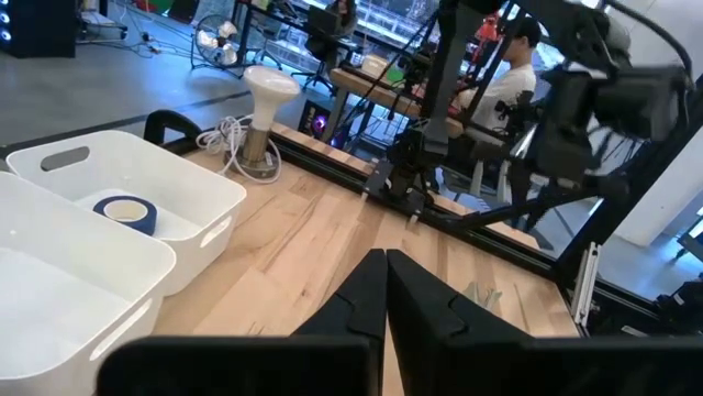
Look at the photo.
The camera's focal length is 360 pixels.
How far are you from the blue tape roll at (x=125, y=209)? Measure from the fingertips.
39.6 cm

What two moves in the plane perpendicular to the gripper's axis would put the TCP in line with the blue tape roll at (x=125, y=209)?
27.0 cm to the left and 9.0 cm down

